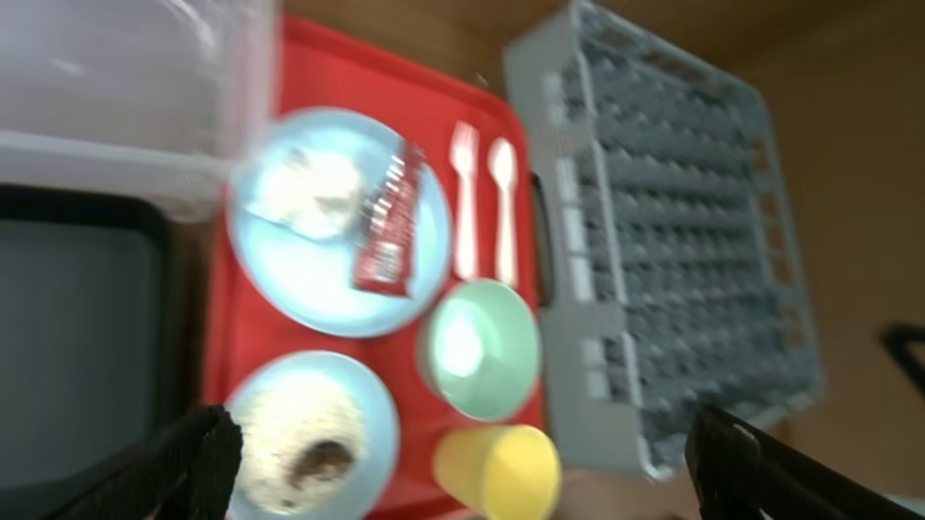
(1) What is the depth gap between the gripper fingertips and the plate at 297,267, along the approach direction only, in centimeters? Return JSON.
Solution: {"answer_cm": 24.6}
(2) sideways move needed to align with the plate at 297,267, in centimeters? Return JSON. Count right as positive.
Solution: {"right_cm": -12.7}
